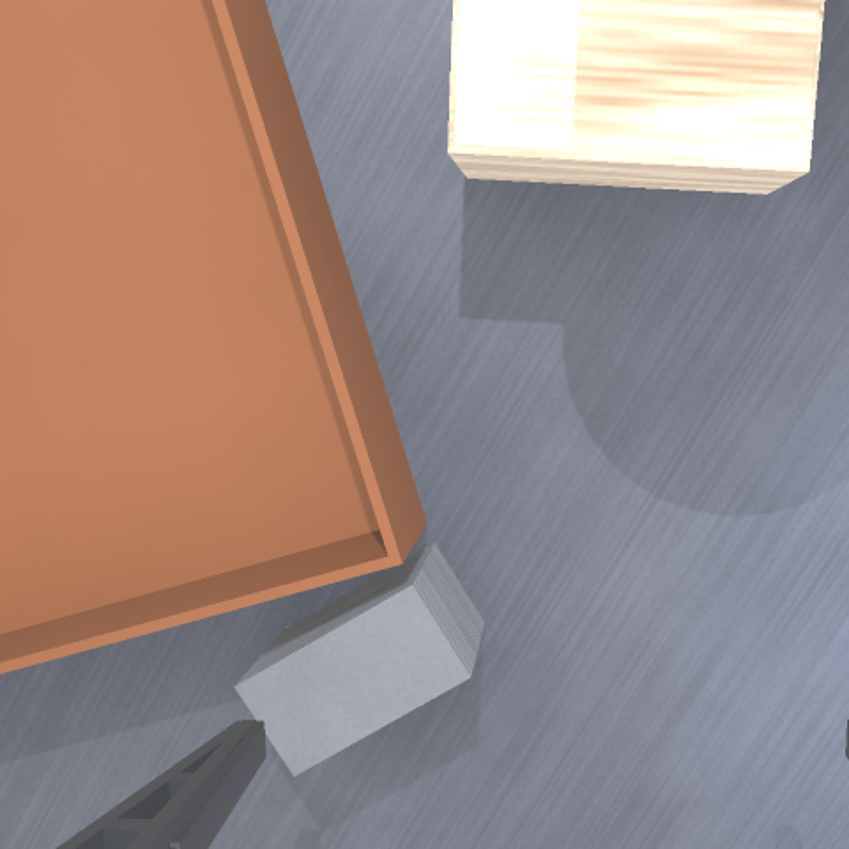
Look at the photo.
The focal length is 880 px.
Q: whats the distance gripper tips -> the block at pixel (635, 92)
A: 11.3 cm.
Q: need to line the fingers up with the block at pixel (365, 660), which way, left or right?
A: Left.
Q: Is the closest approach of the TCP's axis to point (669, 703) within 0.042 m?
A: Yes.
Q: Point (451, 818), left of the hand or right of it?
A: Left.
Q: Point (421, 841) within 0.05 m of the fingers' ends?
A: No.
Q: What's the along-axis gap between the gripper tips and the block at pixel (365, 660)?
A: 2.0 cm.
